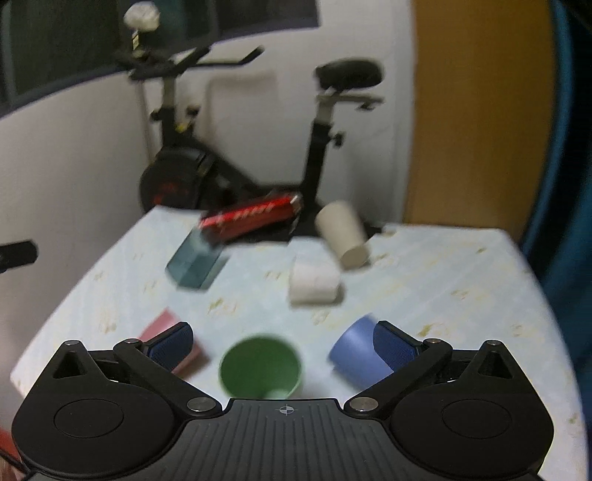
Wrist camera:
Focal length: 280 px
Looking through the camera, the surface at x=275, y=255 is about 50.4 cm away.
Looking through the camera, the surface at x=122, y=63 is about 65.9 cm away.
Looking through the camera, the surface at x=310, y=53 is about 86.7 cm away.
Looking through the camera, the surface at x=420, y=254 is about 47.0 cm away.
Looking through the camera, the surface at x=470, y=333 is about 32.2 cm away.
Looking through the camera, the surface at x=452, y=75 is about 35.2 cm away.
